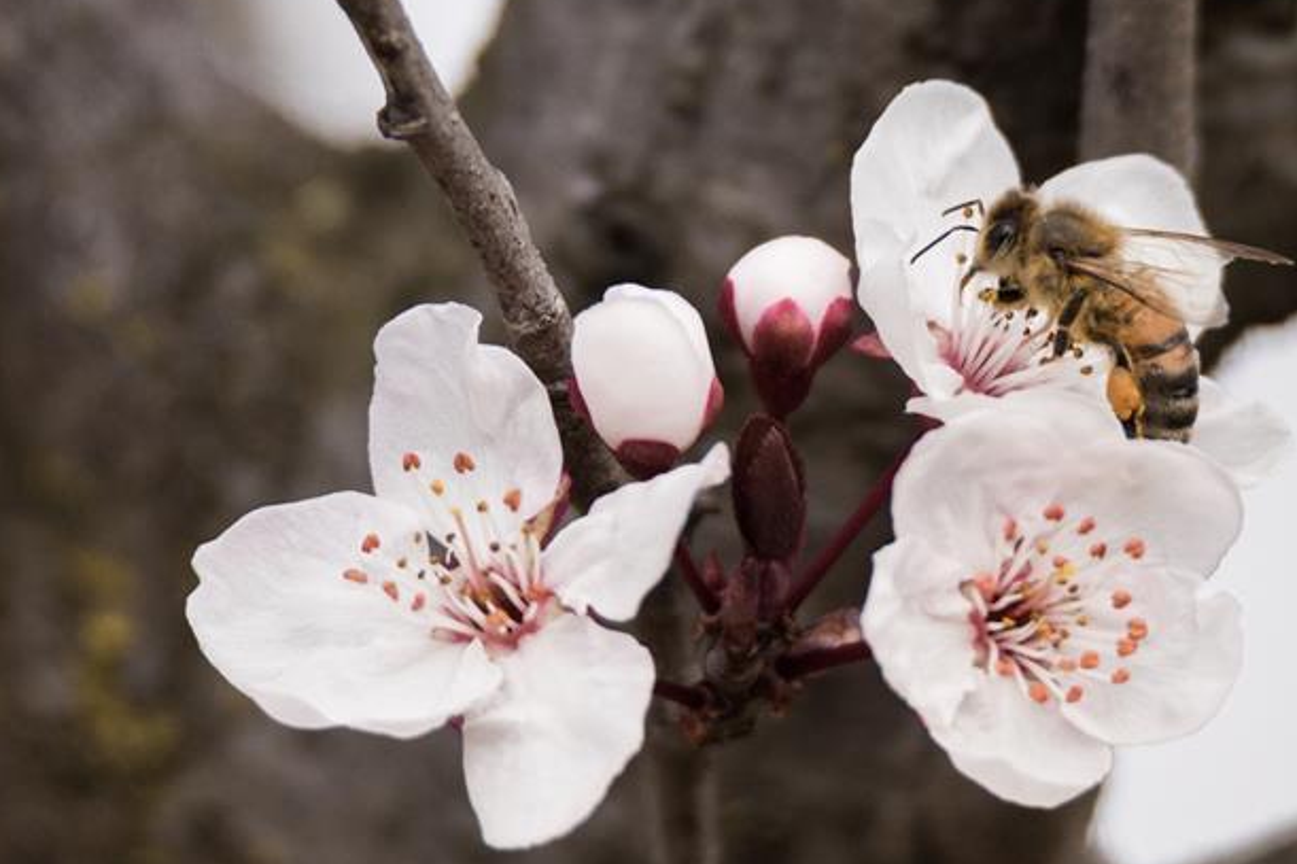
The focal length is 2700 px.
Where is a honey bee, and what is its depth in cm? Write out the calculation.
Position in the image: (1102, 296)
Edge pixels: (966, 202), (1196, 376)
Size in the image = sqrt((1196 - 966)^2 + (376 - 202)^2) = 288 px
Physical size: about 1.4 cm
Depth = focal length * physical size / size in the image = 2700 * 1.4 / 288 = 13.1 cm
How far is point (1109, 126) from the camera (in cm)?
15.2
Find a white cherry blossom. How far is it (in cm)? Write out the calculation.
Position in the image: (457, 584)
Edge pixels: (376, 342), (610, 780)
Size in the image = sqrt((610 - 376)^2 + (780 - 342)^2) = 497 px
Physical size: about 2.3 cm
Depth = focal length * physical size / size in the image = 2700 * 2.3 / 497 = 12.5 cm
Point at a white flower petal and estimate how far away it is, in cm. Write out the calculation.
Position in the image: (330, 620)
Edge pixels: (209, 542), (468, 707)
Size in the image = sqrt((468 - 209)^2 + (707 - 542)^2) = 307 px
Physical size: about 1.4 cm
Depth = focal length * physical size / size in the image = 2700 * 1.4 / 307 = 12.3 cm
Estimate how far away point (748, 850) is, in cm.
20.1
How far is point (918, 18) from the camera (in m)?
0.17
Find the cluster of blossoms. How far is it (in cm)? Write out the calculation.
Position in the image: (952, 601)
Edge pixels: (187, 610), (1283, 432)
Size in the image = sqrt((1283 - 187)^2 + (610 - 432)^2) = 1110 px
Physical size: about 5.1 cm
Depth = focal length * physical size / size in the image = 2700 * 5.1 / 1110 = 12.4 cm
